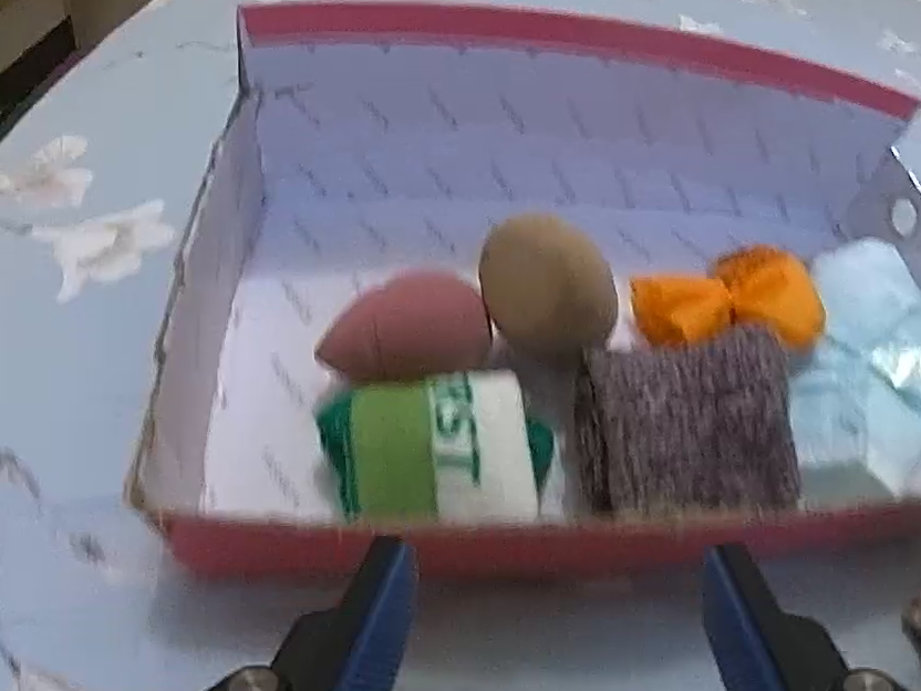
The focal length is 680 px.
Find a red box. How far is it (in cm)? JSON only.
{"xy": [582, 552], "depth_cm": 16.7}
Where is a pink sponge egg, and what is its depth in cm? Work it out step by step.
Pixel: (405, 333)
Opposite edges: (317, 342), (486, 311)
Size in pixels = √((486 − 317)² + (342 − 311)²) = 172 px
True size ≈ 5.2 cm
Depth = focal length × true size ÷ size in pixels = 680 × 5.2 ÷ 172 = 20.6 cm
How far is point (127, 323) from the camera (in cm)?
21.2
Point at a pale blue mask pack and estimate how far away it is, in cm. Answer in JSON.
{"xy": [870, 378], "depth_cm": 21.9}
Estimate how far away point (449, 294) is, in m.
0.201
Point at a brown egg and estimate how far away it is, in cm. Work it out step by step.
Pixel: (546, 286)
Opposite edges: (490, 320), (602, 255)
Size in pixels = √((602 − 490)² + (320 − 255)²) = 129 px
True size ≈ 4.0 cm
Depth = focal length × true size ÷ size in pixels = 680 × 4.0 ÷ 129 = 21.1 cm
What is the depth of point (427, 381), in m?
0.194
